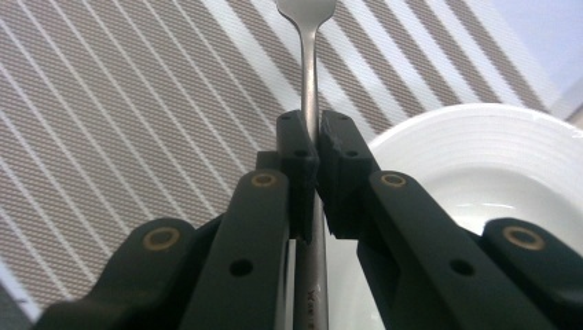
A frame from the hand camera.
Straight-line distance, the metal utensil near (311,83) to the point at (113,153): ten centimetres.
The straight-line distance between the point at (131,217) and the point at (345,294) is eleven centimetres.
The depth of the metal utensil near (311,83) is twelve centimetres.
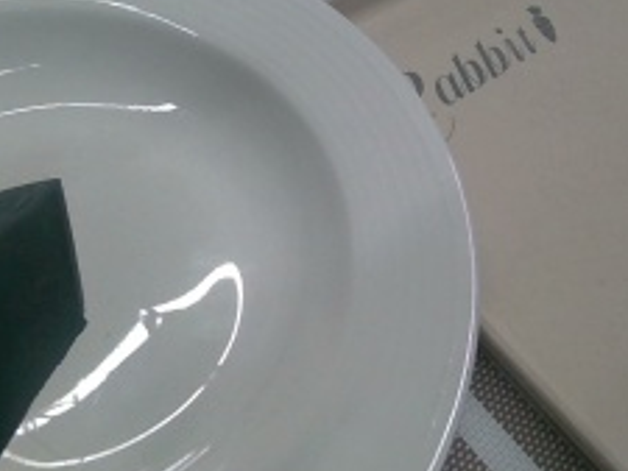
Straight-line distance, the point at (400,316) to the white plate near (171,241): seven centimetres.
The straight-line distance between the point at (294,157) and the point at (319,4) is five centimetres.
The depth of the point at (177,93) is nineteen centimetres.
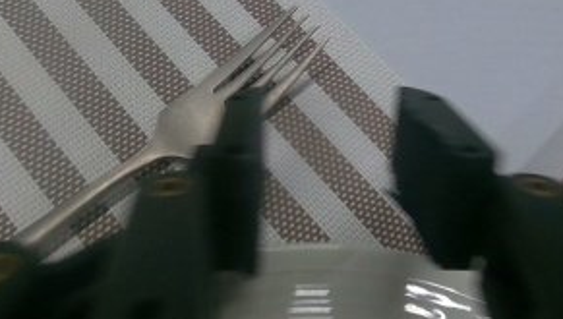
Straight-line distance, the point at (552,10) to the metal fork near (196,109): fifteen centimetres.
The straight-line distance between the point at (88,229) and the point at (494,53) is sixteen centimetres.
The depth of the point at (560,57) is sixteen centimetres.
